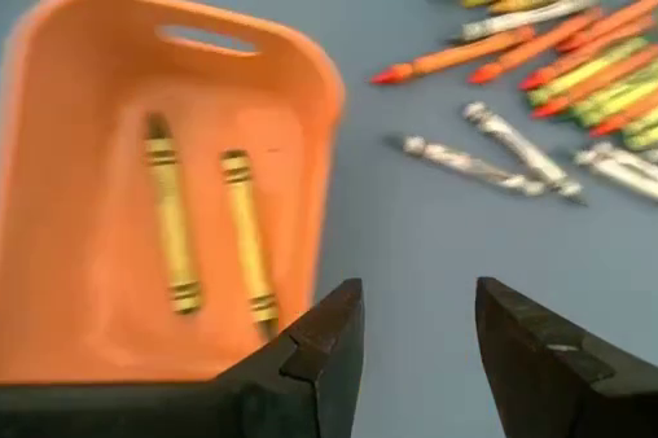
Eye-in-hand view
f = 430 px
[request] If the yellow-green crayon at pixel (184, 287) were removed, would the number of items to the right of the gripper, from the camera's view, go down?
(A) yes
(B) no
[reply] (B) no
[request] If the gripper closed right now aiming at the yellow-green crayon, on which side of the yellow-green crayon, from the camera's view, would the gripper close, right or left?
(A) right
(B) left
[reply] (A) right
